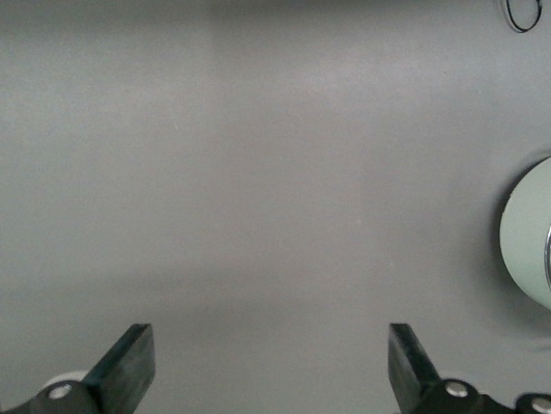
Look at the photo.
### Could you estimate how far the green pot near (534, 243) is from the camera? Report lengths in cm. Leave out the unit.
50.4

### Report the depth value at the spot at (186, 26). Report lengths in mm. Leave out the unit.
579

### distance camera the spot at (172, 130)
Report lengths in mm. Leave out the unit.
604

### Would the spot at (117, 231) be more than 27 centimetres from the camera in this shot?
yep

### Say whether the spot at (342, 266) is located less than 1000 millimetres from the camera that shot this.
yep

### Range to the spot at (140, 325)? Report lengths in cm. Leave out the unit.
65.7

